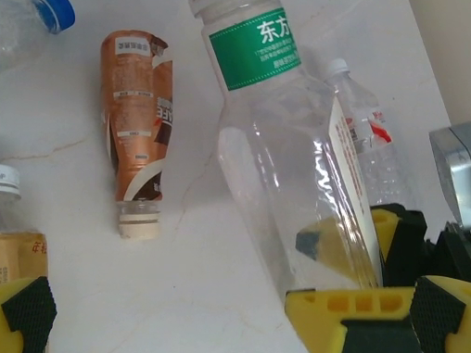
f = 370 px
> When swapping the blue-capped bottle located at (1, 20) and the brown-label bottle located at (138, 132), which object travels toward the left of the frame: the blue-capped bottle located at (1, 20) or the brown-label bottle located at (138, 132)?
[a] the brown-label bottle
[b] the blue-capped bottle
a
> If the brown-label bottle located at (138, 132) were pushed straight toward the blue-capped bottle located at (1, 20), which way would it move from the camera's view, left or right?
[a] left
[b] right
a
